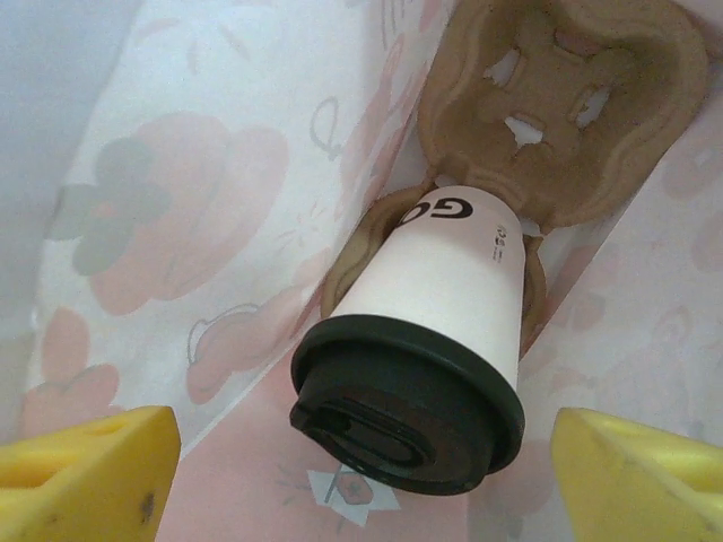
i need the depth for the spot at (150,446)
Around 8.4 cm.
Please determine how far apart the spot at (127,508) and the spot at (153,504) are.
~1.1 cm
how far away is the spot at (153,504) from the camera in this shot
I'd say 8.6 cm.
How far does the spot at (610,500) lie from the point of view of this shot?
Roughly 7.4 cm from the viewpoint.
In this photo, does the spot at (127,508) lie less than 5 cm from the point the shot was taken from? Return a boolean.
false
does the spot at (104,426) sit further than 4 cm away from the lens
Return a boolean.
true
